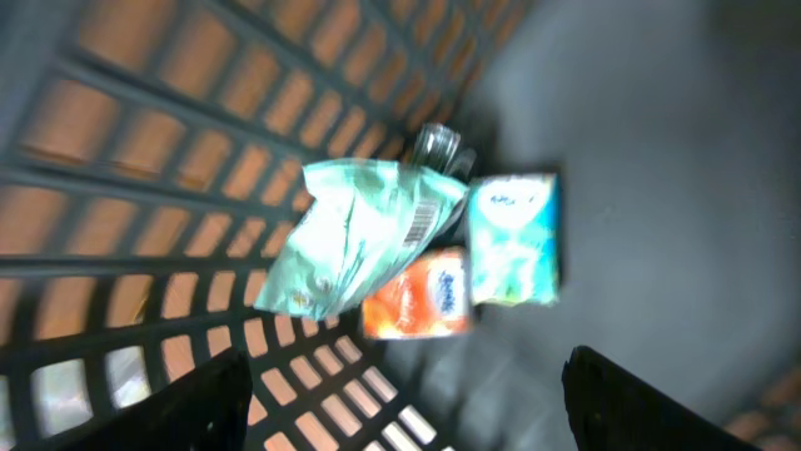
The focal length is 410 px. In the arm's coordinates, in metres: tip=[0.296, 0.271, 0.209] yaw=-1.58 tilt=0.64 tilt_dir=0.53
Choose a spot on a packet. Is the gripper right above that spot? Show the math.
Packet: at (513, 208)
Where the gripper would land: (497, 303)
Error right in the image: about 0.010 m
Error up in the image: about 0.056 m
Image right, in the arm's axes = (cos(yaw), sin(yaw)) = (cos(-1.58), sin(-1.58)) = (-0.009, -1.000)
Image up, in the arm's axes = (-sin(yaw), cos(yaw)) = (1.000, -0.009)
Move = error right * image right + error up * image up = 0.010 * (-0.009, -1.000) + 0.056 * (1.000, -0.009) = (0.056, -0.011) m
Goal = tip + move = (0.296, 0.271) + (0.056, -0.011) = (0.352, 0.260) m
Distance to move = sqrt(0.056^2 + (-0.011)^2) = 0.057 m
Lined up (within 0.02 m)? 0.057 >= 0.02, so no
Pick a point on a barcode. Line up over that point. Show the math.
Barcode: at (423, 219)
Where the gripper would land: (497, 303)
Error right in the image: about -0.028 m
Error up in the image: about 0.046 m
Image right, in the arm's axes = (cos(yaw), sin(yaw)) = (cos(-1.58), sin(-1.58)) = (-0.009, -1.000)
Image up, in the arm's axes = (-sin(yaw), cos(yaw)) = (1.000, -0.009)
Move = error right * image right + error up * image up = -0.028 * (-0.009, -1.000) + 0.046 * (1.000, -0.009) = (0.046, 0.028) m
Goal = tip + move = (0.296, 0.271) + (0.046, 0.028) = (0.342, 0.299) m
Distance to move = sqrt(0.046^2 + 0.028^2) = 0.054 m
Lined up already (within 0.02 m)? 0.054 >= 0.02, so no
